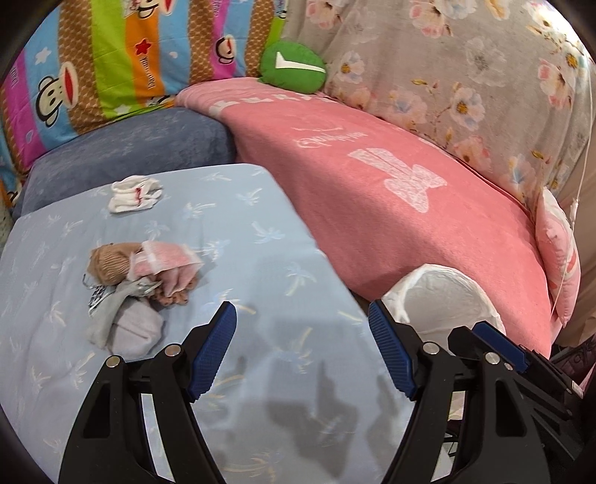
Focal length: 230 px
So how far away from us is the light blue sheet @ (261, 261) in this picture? 29.1cm
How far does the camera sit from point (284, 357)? 21.1cm
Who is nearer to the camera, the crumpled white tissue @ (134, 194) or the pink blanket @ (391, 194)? the crumpled white tissue
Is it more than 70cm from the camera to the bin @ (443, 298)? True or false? false
